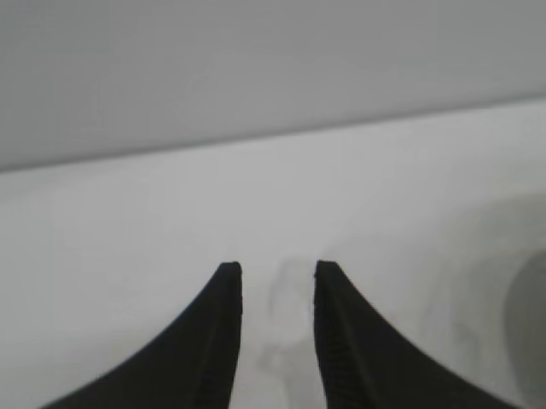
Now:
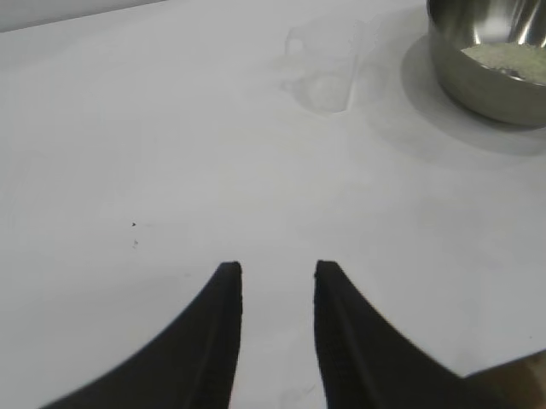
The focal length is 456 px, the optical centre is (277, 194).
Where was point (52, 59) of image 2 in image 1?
out of view
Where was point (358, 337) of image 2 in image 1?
on the gripper
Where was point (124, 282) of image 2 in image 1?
out of view
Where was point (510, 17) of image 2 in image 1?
out of view
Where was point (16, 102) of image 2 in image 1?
out of view
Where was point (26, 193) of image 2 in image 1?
out of view
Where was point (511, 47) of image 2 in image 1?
out of view
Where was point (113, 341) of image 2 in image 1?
out of view
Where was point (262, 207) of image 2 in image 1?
out of view
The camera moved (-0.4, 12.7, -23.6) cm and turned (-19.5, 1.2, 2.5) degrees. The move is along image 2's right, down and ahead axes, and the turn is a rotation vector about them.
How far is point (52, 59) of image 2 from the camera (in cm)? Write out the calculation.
Same point in image 1: out of view, so can't triangulate
Estimated depth ~ 57.1 cm
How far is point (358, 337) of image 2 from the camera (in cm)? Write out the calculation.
Same point in image 1: it moves with the camera, so can't triangulate
Estimated depth ~ 8.8 cm
